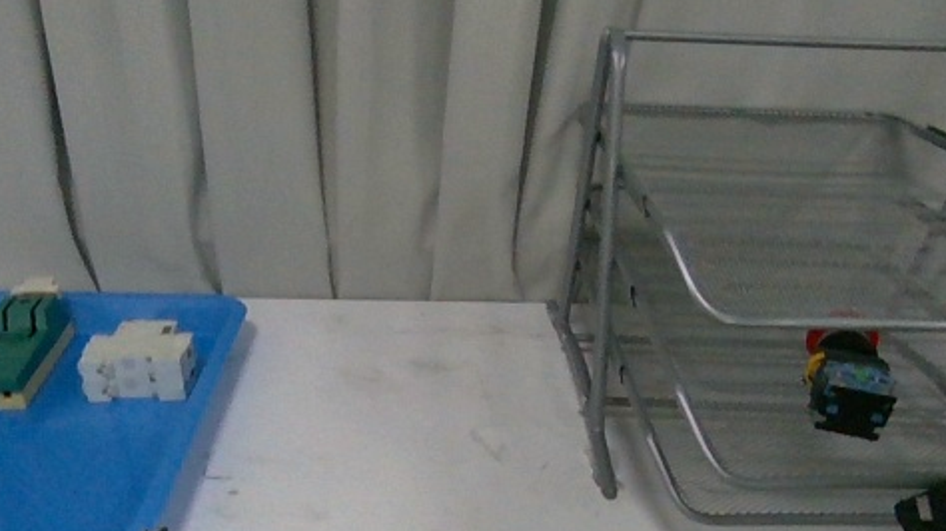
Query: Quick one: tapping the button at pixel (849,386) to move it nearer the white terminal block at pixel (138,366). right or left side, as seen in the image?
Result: right
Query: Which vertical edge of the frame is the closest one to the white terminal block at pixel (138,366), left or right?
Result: left
